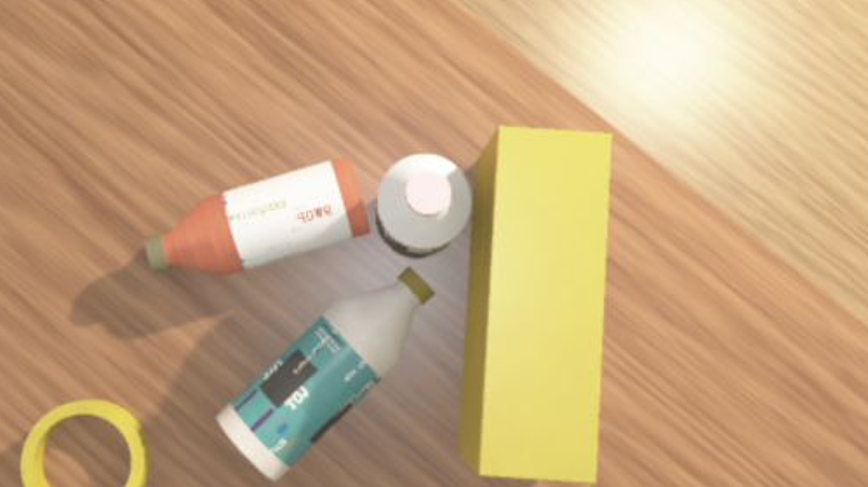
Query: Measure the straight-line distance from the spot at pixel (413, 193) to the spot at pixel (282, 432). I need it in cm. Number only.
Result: 21
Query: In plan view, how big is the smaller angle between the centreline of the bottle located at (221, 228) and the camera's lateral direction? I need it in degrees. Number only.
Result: 17
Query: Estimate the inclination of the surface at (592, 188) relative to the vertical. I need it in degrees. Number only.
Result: 90
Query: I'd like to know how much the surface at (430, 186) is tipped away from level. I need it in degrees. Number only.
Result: 0
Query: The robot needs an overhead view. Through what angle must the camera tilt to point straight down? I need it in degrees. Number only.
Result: 6
